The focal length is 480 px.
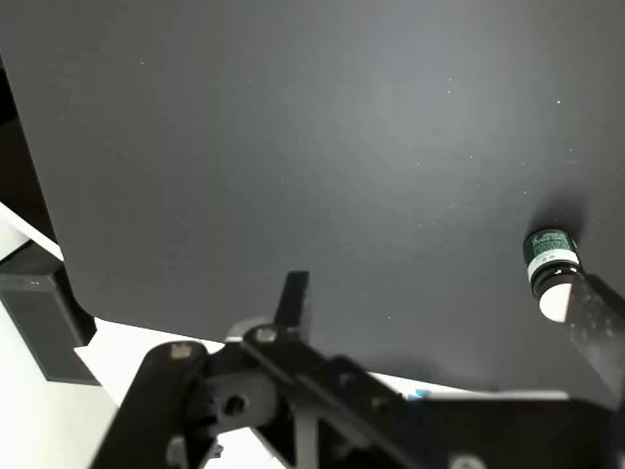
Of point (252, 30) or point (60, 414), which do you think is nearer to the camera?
point (252, 30)

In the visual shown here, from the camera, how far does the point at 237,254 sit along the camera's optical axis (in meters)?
0.741

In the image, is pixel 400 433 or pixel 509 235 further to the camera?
pixel 509 235

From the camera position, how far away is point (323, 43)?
54.5cm

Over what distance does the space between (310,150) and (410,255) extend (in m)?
0.200

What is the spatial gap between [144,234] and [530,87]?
1.910ft

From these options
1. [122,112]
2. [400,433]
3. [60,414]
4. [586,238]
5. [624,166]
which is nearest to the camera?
[400,433]

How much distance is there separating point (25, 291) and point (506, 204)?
133.3 centimetres

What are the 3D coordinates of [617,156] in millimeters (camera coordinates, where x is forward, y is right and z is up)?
(525, 352, 91)

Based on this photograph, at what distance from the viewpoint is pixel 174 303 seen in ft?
2.728

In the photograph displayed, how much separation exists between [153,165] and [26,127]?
18.7 centimetres

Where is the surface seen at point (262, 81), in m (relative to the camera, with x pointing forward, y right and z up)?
(0.586, -0.060, 0.186)

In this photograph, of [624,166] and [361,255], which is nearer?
[624,166]

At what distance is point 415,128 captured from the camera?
571mm

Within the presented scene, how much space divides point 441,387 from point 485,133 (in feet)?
1.483

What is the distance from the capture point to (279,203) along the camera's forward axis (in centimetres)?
67.4

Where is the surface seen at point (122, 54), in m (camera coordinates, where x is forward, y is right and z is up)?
(0.611, -0.232, 0.222)

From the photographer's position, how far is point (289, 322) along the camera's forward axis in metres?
0.125

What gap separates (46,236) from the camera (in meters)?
1.076

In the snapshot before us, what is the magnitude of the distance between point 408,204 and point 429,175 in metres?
0.049

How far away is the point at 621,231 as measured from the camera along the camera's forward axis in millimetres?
568

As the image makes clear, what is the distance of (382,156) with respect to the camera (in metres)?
0.600

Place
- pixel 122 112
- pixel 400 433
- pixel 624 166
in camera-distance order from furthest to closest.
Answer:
pixel 122 112, pixel 624 166, pixel 400 433
